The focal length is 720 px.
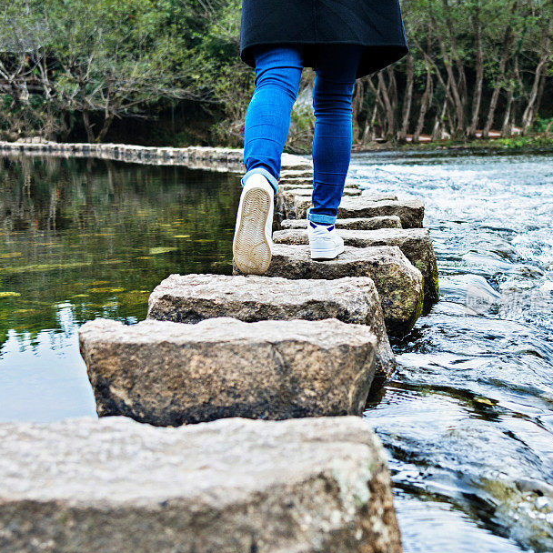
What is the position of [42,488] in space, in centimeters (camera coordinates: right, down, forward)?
(-28, 25, 85)

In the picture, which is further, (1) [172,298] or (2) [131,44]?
(2) [131,44]

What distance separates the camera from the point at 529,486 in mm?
1241

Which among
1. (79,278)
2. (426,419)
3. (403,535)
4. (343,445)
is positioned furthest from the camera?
(79,278)

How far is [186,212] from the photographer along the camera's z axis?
17.7 feet

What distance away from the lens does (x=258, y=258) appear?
2057mm

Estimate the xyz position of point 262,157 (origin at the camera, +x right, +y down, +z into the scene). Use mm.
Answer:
(-39, -333, 2025)

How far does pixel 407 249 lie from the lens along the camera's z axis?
2.72 m

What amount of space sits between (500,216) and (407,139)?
21.0 metres

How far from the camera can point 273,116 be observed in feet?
6.77

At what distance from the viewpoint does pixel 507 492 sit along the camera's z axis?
4.04 feet

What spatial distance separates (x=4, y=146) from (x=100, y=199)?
20.0 meters

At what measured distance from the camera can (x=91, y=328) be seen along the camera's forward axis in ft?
4.83

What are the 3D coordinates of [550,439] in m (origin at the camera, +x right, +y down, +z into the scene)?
(0.57, 0.34, 1.46)

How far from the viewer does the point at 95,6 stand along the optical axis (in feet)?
77.3

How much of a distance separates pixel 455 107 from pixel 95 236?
23158 millimetres

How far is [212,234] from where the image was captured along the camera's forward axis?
4243 millimetres

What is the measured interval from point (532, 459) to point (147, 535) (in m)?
0.85

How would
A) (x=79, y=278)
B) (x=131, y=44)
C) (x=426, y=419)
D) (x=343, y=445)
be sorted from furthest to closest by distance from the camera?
(x=131, y=44)
(x=79, y=278)
(x=426, y=419)
(x=343, y=445)

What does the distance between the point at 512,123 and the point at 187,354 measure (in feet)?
101

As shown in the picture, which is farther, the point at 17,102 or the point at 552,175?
the point at 17,102

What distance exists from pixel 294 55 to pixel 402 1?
2279 centimetres

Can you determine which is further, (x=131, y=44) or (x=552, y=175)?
(x=131, y=44)
